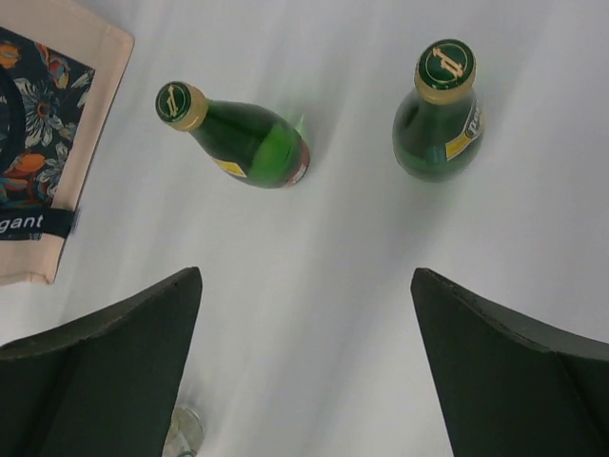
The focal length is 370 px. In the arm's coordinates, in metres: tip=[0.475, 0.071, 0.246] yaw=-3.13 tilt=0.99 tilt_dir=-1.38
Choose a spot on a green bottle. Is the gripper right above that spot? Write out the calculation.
Green bottle: pixel (245, 138)
Spot straight below the gripper: (371, 264)
Offset right in the image ≈ -0.074 m
Offset up in the image ≈ 0.094 m
Image right, in the arm's axes = (cos(yaw), sin(yaw)) = (cos(-3.13), sin(-3.13)) = (-1.000, -0.012)
Image up, in the arm's axes = (-sin(yaw), cos(yaw)) = (0.012, -1.000)
Move = offset right × image right + offset up × image up = -0.074 × (-1.000, -0.012) + 0.094 × (0.012, -1.000) = (0.075, -0.093) m
New position = tip + move = (0.475, 0.071) + (0.075, -0.093) = (0.550, -0.022) m
Length of the move = √(0.075² + (-0.093)²) = 0.119 m
Lined up (within 0.02 m)? 0.119 ≥ 0.02, so no
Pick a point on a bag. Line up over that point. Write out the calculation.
Bag: pixel (64, 57)
Spot straight below the gripper: (371, 264)
Offset right in the image ≈ -0.319 m
Offset up in the image ≈ 0.228 m
Image right, in the arm's axes = (cos(yaw), sin(yaw)) = (cos(-3.13), sin(-3.13)) = (-1.000, -0.012)
Image up, in the arm's axes = (-sin(yaw), cos(yaw)) = (0.012, -1.000)
Move = offset right × image right + offset up × image up = -0.319 × (-1.000, -0.012) + 0.228 × (0.012, -1.000) = (0.322, -0.224) m
New position = tip + move = (0.475, 0.071) + (0.322, -0.224) = (0.797, -0.153) m
Length of the move = √(0.322² + (-0.224)²) = 0.392 m
Lined up before the move (within 0.02 m)? 0.392 ≥ 0.02, so no
